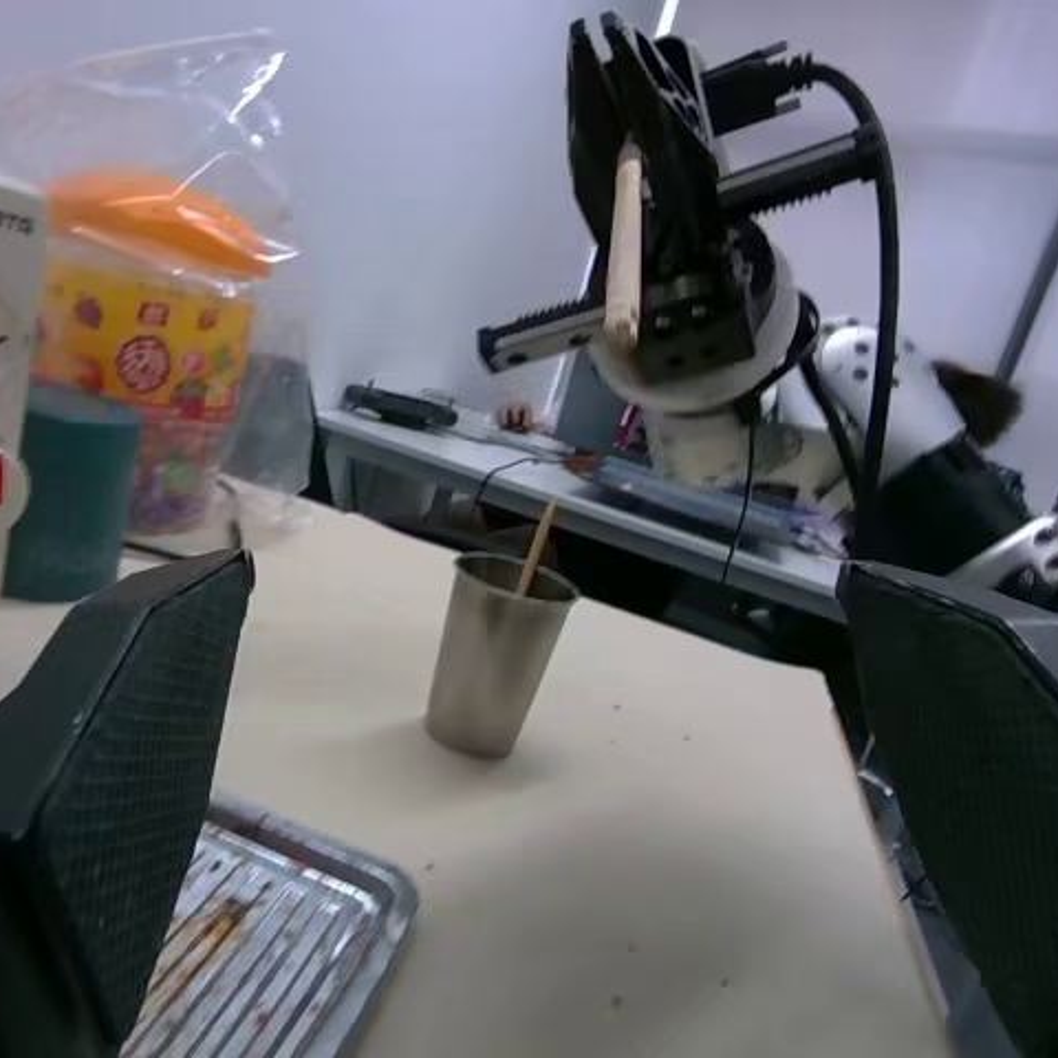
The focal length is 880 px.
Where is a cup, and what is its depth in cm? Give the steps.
Position in the image: (499, 649)
Opposite edges: (450, 745), (522, 565)
Span in the image = √((522 − 450)² + (745 − 565)²) = 194 px
Actual span ≈ 9.4 cm
Distance from the camera = focal length × actual span ÷ span in the image = 880 × 9.4 ÷ 194 = 42.6 cm
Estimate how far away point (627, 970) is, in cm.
29.3
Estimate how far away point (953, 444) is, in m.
0.357
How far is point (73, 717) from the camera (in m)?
0.062
